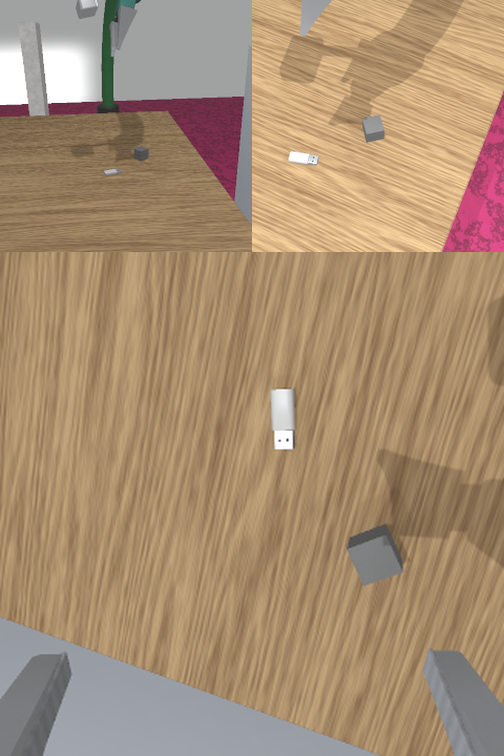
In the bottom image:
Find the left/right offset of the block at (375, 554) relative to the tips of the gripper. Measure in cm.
right: 7.5
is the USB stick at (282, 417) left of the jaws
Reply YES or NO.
NO
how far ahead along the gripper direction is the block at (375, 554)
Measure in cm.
18.2
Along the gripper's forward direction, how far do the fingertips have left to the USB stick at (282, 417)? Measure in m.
0.237
